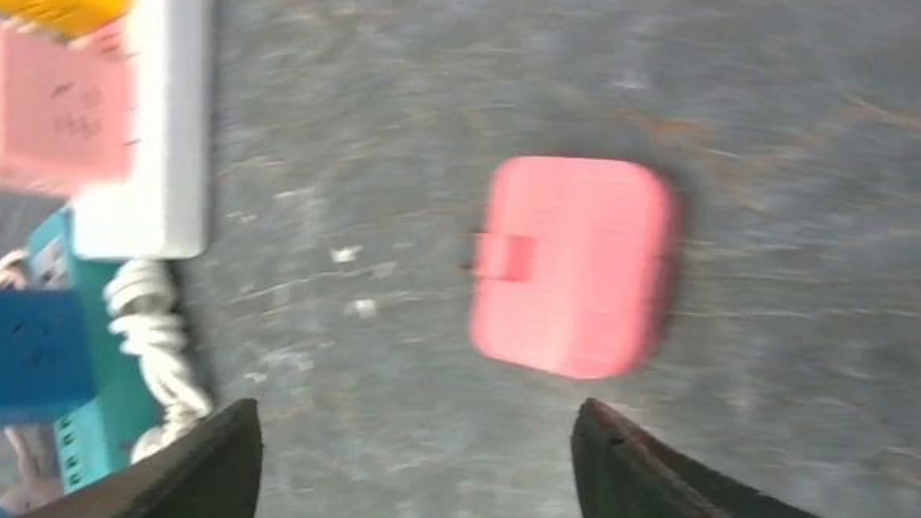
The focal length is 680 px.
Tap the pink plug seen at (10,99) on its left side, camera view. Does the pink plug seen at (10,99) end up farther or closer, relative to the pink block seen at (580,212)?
closer

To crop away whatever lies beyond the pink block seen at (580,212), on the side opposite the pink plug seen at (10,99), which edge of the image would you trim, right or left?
right

